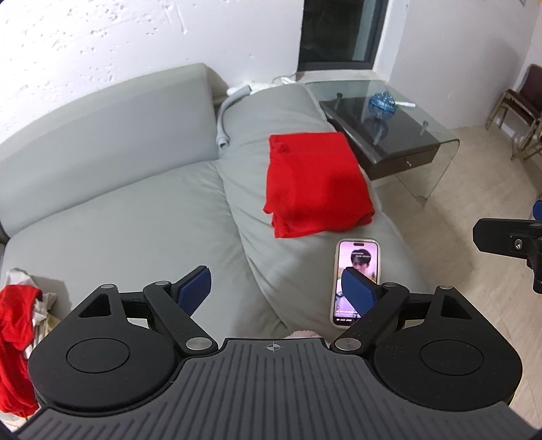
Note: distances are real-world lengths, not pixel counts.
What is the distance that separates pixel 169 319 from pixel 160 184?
63.7 cm

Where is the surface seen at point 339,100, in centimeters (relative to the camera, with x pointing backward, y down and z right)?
(-83.7, -42.5, 23.1)

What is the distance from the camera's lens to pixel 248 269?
19.59 inches

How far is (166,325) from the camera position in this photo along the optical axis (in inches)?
2.72

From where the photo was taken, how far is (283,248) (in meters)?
0.476

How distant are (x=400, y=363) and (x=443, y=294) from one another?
0.047 meters

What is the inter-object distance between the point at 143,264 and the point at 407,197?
43.77 inches

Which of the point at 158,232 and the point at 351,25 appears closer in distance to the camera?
the point at 158,232

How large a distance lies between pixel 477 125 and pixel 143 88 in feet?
8.535

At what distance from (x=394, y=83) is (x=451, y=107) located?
0.730 m

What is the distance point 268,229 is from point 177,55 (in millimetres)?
560

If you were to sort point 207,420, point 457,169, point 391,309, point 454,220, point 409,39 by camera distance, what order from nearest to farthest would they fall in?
point 207,420 < point 391,309 < point 409,39 < point 454,220 < point 457,169

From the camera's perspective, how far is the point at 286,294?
0.442 metres

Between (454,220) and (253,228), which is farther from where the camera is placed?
(454,220)

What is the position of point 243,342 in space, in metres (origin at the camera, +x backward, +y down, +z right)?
(-0.064, 0.035, -0.009)

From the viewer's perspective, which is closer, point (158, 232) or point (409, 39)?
point (158, 232)

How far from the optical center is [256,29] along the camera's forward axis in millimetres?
609

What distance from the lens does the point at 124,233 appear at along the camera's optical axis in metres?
0.535

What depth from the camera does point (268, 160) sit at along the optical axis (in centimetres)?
57.0

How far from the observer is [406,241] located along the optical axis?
95.3cm

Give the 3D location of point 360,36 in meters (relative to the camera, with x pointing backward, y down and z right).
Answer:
(-0.892, -0.824, 0.384)

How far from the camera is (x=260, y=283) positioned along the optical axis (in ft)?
1.546

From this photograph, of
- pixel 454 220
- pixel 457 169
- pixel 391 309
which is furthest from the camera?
pixel 457 169
